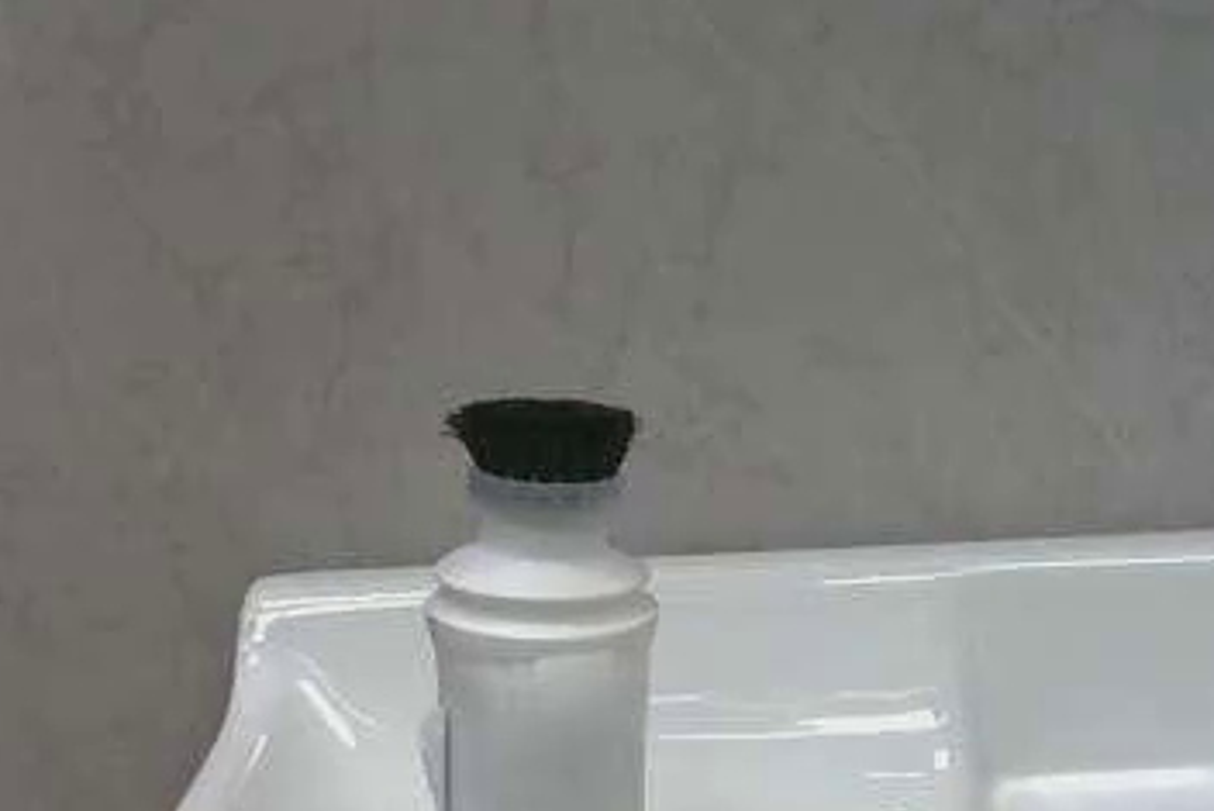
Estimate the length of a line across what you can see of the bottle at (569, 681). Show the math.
Real size: about 3.5 cm
Edges: (439, 681), (646, 681)
Size in pixels = 646 - 439 = 207 px
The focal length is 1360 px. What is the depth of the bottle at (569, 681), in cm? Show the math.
Distance from the camera = focal length * real size / size in pixels = 1360 * 3.5 / 207 = 23.0 cm
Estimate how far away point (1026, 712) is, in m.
0.403
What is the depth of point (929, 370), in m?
0.412
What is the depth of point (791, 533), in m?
0.426
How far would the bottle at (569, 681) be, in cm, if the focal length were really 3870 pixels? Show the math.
Distance from the camera = focal length * real size / size in pixels = 3870 * 3.5 / 207 = 65.4 cm
